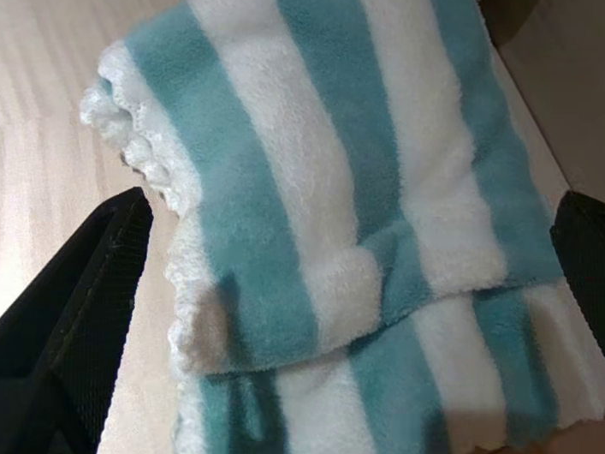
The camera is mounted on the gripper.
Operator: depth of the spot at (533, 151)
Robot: approx. 28.4 centimeters
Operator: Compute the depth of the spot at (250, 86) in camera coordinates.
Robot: approx. 21.2 centimeters
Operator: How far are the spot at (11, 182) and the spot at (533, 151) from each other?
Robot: approx. 25.5 centimeters
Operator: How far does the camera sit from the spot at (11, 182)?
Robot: approx. 25.2 centimeters
